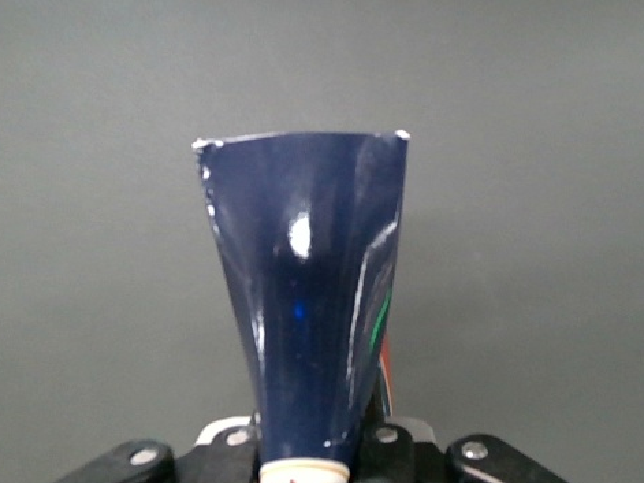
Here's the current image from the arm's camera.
**In this picture, how far from the camera is pixel x=466, y=262?
A: 465 millimeters
B: 923 millimeters
C: 1830 millimeters
D: 3630 millimeters**
A: 465 millimeters

**Which one is more in the foreground, pixel x=533, y=132 or pixel x=298, y=251?
A: pixel x=298, y=251
B: pixel x=533, y=132**
A: pixel x=298, y=251

**In three-dimensional space, how far apart are pixel x=614, y=220 and pixel x=466, y=262?
A: 81 millimeters
B: 144 millimeters**
B: 144 millimeters

**From where the camera sits, does pixel x=157, y=480 lie nearer than pixel x=614, y=220?
A: No
B: Yes**
B: Yes

**What is the depth value of pixel x=30, y=170?
A: 444 millimeters
B: 2011 millimeters
C: 945 millimeters**
A: 444 millimeters

**How far from the camera would you say pixel x=621, y=66 is?
A: 113 millimeters
B: 909 millimeters
C: 454 millimeters
D: 227 millimeters**
C: 454 millimeters

